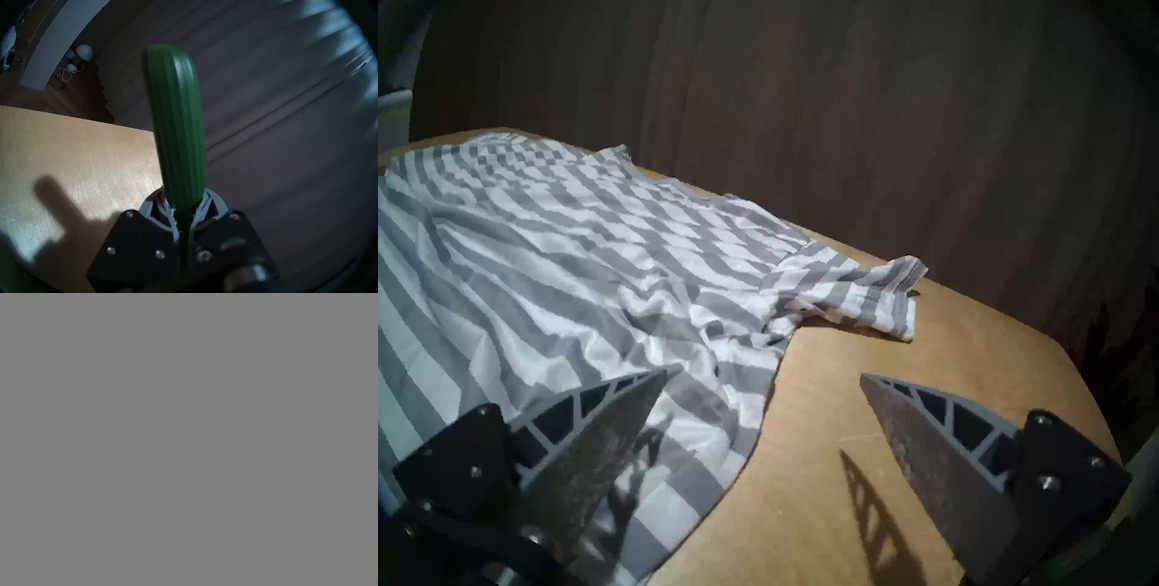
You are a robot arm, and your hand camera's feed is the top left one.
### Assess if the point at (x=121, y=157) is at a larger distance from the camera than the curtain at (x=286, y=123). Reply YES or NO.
NO

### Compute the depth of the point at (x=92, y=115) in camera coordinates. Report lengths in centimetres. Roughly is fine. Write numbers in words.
one hundred thirteen centimetres

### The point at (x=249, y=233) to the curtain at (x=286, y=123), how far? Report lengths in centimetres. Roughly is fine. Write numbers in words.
one hundred two centimetres

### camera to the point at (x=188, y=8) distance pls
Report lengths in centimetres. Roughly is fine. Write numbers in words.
one hundred nine centimetres

